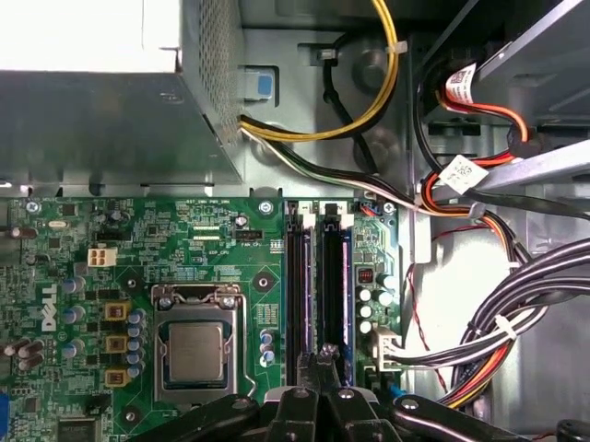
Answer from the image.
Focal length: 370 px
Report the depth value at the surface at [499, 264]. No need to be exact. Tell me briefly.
It's about 24 centimeters away.
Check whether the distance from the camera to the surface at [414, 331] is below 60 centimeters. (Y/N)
Y
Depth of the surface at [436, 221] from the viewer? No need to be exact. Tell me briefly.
Estimated at 23 centimeters.
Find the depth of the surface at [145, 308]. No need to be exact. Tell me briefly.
About 21 centimeters from the camera.
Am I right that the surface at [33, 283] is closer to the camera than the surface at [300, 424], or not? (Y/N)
N
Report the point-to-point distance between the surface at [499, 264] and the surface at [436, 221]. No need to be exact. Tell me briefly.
Roughly 5 centimeters.
